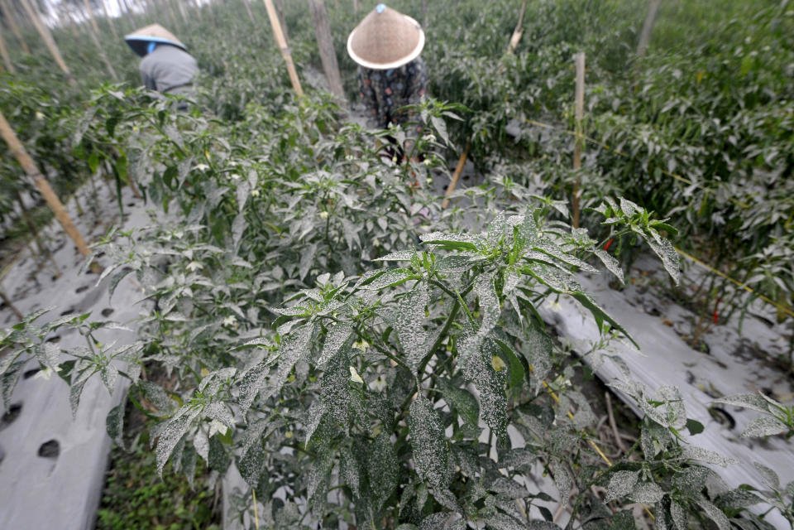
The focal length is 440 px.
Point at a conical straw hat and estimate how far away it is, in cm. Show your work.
Position in the image: (151, 36)
Opposite edges: (124, 39), (177, 38)
Apparent size = √((177 - 124)² + (39 - 38)²) = 53 px
Physical size ≈ 39.7 cm
Depth = focal length × physical size / apparent size = 440 × 39.7 / 53 = 329.6 cm
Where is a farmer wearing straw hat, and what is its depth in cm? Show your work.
Position in the image: (389, 65)
Opposite edges: (384, 5), (394, 122)
Apparent size = √((394 - 384)² + (122 - 5)²) = 117 px
Physical size ≈ 67.2 cm
Depth = focal length × physical size / apparent size = 440 × 67.2 / 117 = 252.7 cm
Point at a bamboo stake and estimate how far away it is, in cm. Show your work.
Position in the image: (580, 139)
Opposite edges: (575, 227), (580, 51)
Apparent size = √((580 - 575)² + (227 - 51)²) = 176 px
Physical size ≈ 88.0 cm
Depth = focal length × physical size / apparent size = 440 × 88.0 / 176 = 220.0 cm
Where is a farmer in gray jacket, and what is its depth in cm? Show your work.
Position in the image: (163, 60)
Opposite edges: (139, 29), (188, 93)
Apparent size = √((188 - 139)² + (93 - 29)²) = 81 px
Physical size ≈ 59.3 cm
Depth = focal length × physical size / apparent size = 440 × 59.3 / 81 = 322.1 cm
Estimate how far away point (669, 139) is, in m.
1.94
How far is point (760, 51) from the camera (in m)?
1.83
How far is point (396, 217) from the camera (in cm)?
146.1
